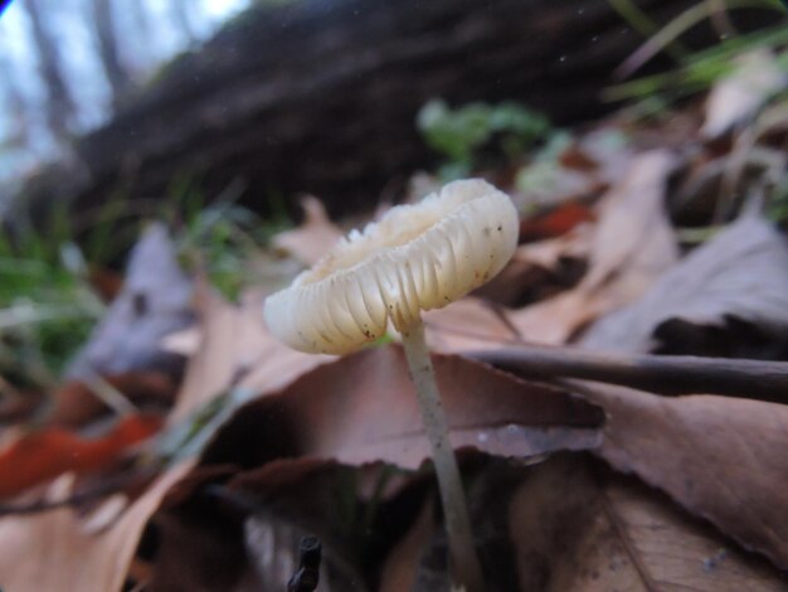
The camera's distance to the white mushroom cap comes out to 10.7 centimetres.
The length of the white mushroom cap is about 3.1 centimetres.
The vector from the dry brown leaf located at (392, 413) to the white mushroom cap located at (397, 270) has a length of 2.8 centimetres.
